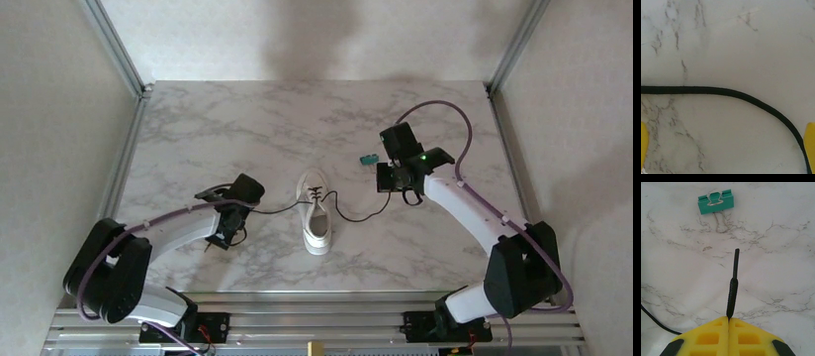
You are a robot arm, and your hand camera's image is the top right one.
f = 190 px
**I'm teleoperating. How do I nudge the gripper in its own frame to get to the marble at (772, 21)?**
2.8cm to the right / 4.4cm up / 4.6cm forward.

